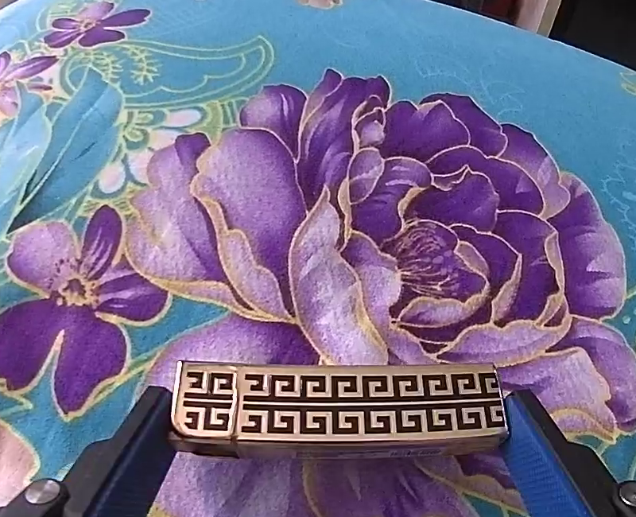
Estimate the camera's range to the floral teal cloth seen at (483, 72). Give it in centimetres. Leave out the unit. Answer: 23.6
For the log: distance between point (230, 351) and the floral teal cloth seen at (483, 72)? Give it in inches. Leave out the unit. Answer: 7.7
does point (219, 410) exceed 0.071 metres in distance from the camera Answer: yes
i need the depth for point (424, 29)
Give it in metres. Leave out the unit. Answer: 0.258
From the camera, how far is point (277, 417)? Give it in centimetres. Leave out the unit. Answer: 10.7
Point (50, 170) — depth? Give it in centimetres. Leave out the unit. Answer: 17.8
